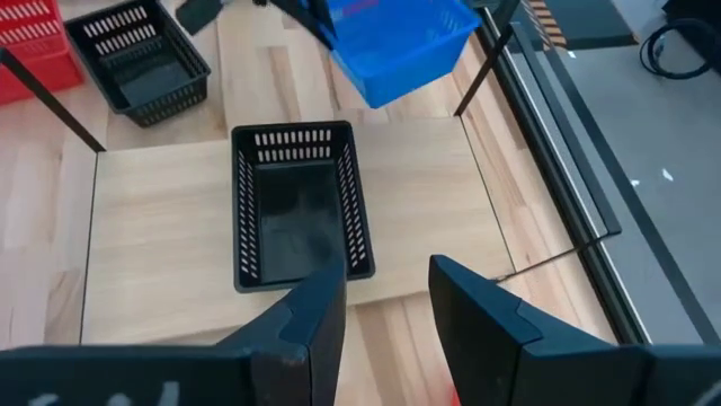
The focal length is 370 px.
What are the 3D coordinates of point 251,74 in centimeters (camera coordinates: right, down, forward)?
(-14.3, -17.4, 49.2)

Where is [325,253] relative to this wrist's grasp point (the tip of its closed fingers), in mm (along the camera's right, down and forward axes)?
(-43, 29, 249)

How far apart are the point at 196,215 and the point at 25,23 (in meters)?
0.374

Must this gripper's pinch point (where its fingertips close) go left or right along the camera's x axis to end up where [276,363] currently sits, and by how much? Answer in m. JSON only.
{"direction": "left", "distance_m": 0.020}

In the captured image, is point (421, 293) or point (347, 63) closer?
point (347, 63)

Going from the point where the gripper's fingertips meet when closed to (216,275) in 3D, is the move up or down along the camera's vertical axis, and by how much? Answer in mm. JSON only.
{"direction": "down", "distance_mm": 48}

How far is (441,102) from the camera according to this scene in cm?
51.1

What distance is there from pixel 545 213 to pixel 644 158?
1.525 meters

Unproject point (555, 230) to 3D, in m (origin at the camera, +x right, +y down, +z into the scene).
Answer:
(0.244, 0.032, 0.450)

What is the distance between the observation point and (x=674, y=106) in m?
1.715

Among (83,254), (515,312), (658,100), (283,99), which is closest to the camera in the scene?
(515,312)

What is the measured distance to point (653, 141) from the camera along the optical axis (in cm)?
162.2

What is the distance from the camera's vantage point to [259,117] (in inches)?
18.31

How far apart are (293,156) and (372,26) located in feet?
0.526

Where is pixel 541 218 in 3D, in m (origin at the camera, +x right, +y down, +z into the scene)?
(0.229, 0.017, 0.456)

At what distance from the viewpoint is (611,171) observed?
5.022 ft

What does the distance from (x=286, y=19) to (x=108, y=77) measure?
25.1cm

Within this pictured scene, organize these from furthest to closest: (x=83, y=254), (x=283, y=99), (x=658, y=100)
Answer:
(x=658, y=100) → (x=283, y=99) → (x=83, y=254)

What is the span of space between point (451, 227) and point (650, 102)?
1.916m

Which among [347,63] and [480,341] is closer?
[480,341]

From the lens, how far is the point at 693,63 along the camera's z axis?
1840 millimetres

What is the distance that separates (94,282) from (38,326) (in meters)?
0.082

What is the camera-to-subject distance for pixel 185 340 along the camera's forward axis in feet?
1.044

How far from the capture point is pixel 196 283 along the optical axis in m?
0.335

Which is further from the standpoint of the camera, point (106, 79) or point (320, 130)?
point (106, 79)

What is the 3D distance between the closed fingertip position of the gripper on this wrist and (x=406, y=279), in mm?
260

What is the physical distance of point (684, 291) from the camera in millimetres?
1366
